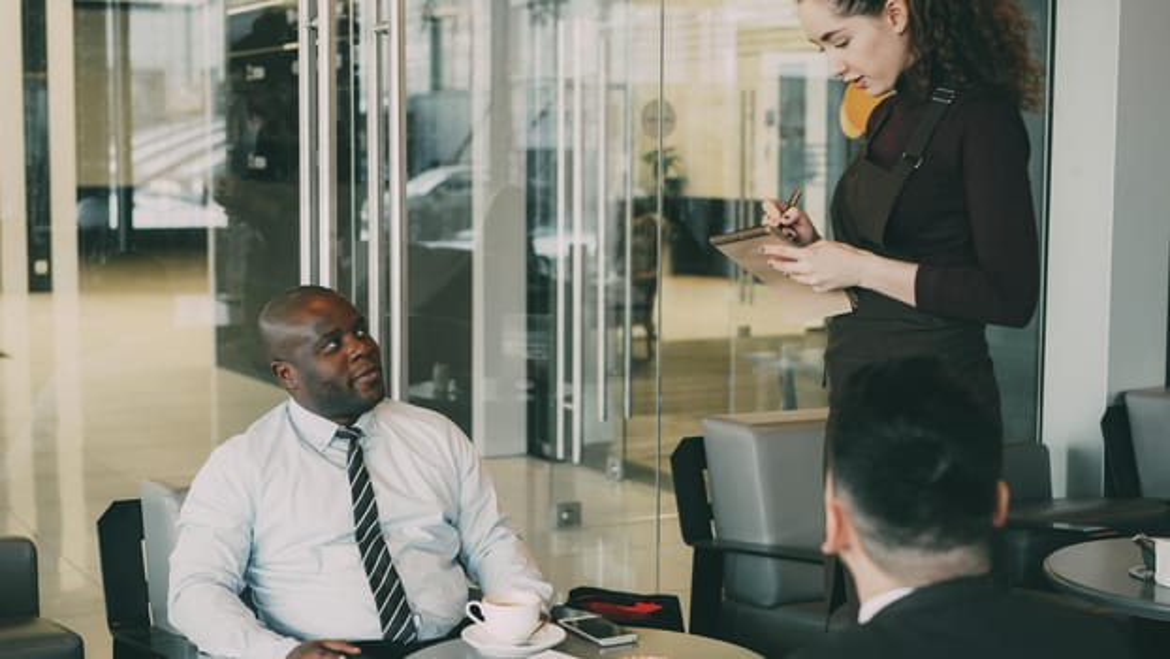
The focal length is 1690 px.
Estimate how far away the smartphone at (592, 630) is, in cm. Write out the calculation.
Edge pixels: (566, 611), (637, 642)
Physical size across the view ≈ 15.3 cm
Size in pixels = sqrt((637 - 566)^2 + (642 - 611)^2) = 77 px
Distance from the camera = focal length * physical size / size in pixels = 1690 * 15.3 / 77 = 335.8 cm
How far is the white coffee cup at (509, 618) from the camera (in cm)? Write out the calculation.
Edge pixels: (467, 615), (542, 615)
Physical size across the view ≈ 13.9 cm
Size in pixels = 542 - 467 = 75 px
Distance from the camera = focal length * physical size / size in pixels = 1690 * 13.9 / 75 = 313.2 cm
